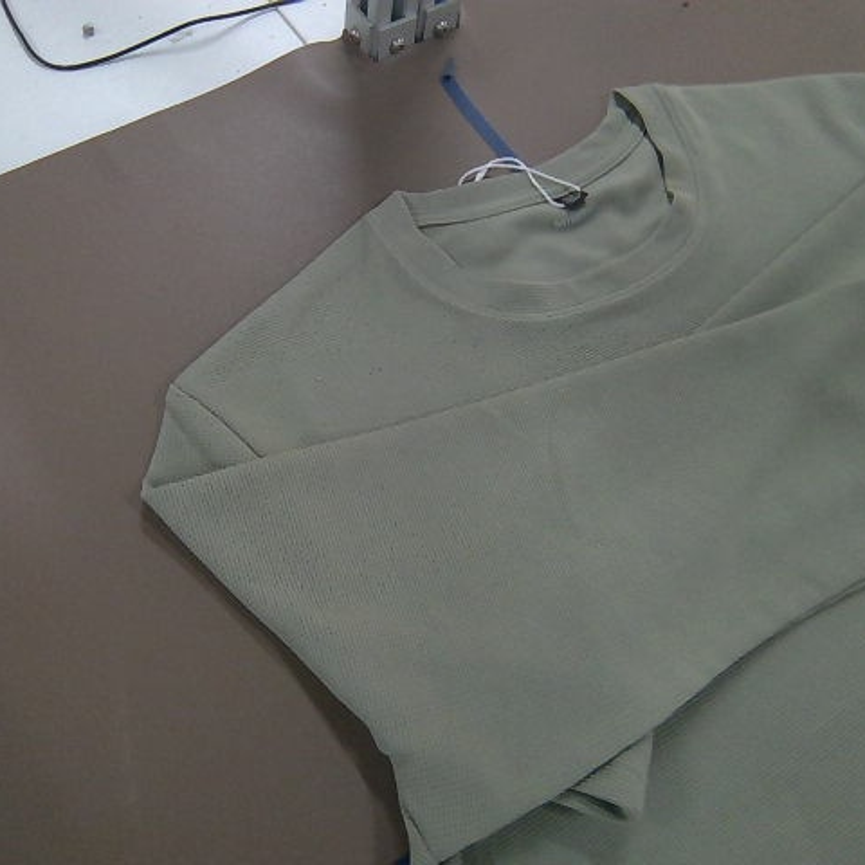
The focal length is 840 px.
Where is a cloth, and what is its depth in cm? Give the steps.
Location: (523, 467)
Opposite edges: (460, 188), (786, 628)
Size in pixels = √((786 - 460)² + (628 - 188)²) = 548 px
Actual size ≈ 27.9 cm
Distance = focal length · actual size / size in pixels = 840 · 27.9 / 548 = 42.8 cm
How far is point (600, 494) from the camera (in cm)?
39.5
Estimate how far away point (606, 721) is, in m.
0.342
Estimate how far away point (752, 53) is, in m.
0.538
